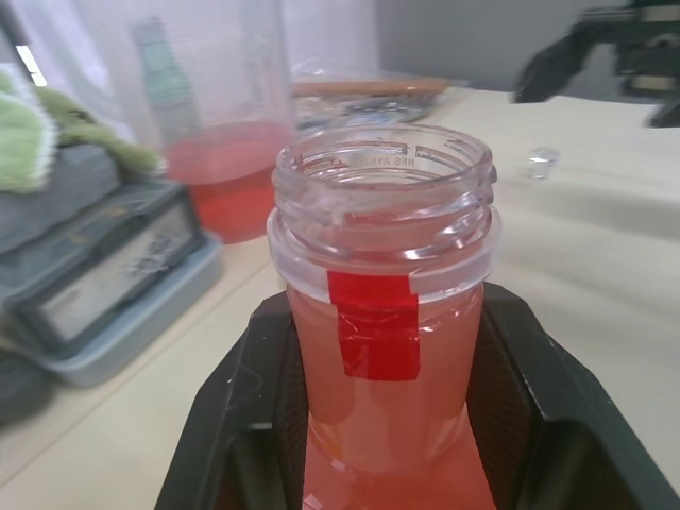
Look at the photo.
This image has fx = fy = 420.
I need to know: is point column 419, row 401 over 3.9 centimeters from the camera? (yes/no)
Yes.

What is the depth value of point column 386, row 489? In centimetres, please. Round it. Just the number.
8

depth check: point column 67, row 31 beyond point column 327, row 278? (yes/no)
Yes.

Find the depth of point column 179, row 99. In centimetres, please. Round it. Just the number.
35

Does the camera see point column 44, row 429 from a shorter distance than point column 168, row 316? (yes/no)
Yes.

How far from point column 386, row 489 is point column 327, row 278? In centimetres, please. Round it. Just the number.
5

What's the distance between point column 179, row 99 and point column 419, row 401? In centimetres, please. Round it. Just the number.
36

